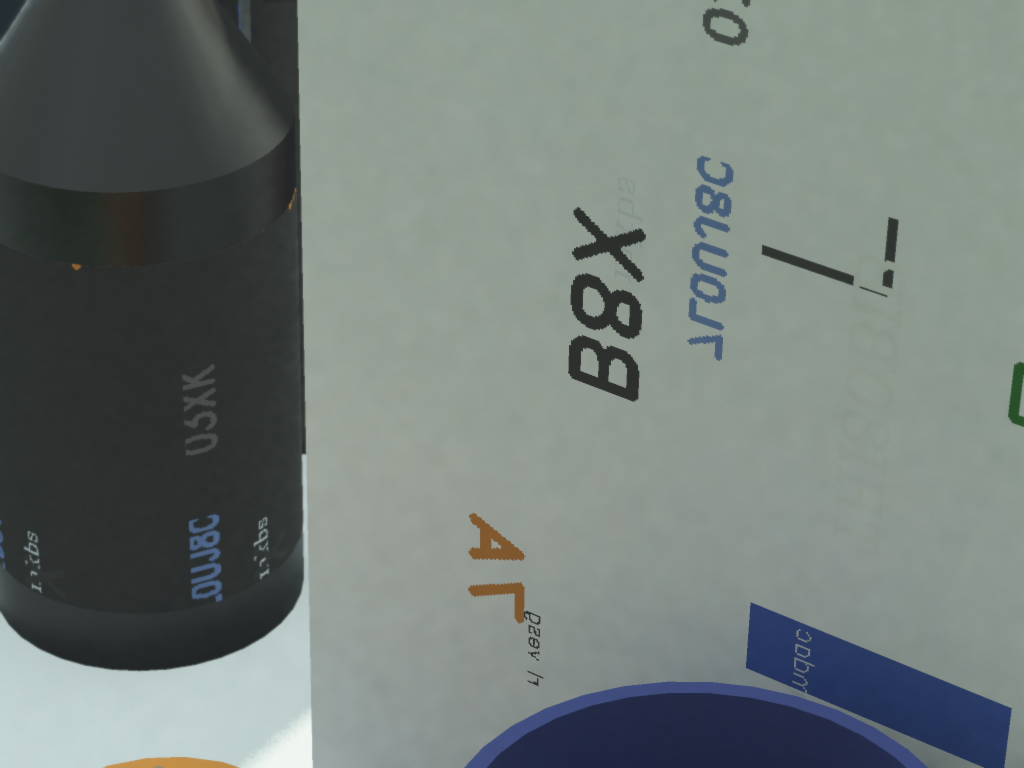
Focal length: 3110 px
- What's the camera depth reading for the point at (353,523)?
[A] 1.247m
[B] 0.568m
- B
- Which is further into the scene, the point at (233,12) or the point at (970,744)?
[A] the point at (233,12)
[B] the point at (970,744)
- A
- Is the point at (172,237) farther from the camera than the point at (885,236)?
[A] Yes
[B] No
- A
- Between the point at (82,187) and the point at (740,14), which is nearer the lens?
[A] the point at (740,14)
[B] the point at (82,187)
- A
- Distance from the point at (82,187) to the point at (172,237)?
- 0.020m
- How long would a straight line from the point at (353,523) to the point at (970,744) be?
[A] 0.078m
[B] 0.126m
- B
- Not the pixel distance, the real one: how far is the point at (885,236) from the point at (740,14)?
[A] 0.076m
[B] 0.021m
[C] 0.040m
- C
